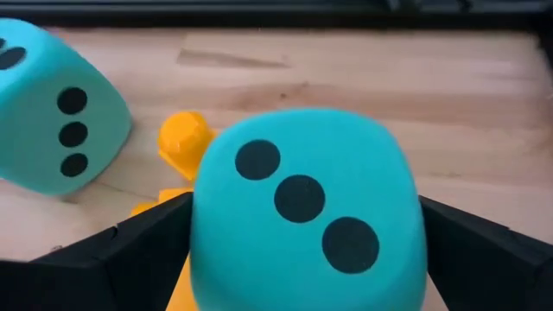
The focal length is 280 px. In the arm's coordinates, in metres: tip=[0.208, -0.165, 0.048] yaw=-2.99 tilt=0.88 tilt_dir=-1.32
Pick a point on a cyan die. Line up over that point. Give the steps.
Cyan die: pixel (307, 219)
Where the gripper would land: (303, 204)
Offset right in the picture ~ 0.001 m
Offset up in the picture ~ -0.012 m
Picture right, in the arm's axes = (cos(yaw), sin(yaw)) = (cos(-2.99), sin(-2.99)) = (-0.989, -0.151)
Picture up, in the arm's axes = (-sin(yaw), cos(yaw)) = (0.151, -0.989)
Move = offset right * picture right + offset up * picture up = 0.001 * (-0.989, -0.151) + (-0.012) * (0.151, -0.989) = (-0.003, 0.012) m
Target = tip + move = (0.208, -0.165) + (-0.003, 0.012) = (0.205, -0.153) m
Length of the move = sqrt((-0.003)**2 + 0.012**2) = 0.012 m
Lined up before moving (within 0.02 m)? 0.012 < 0.02, so yes
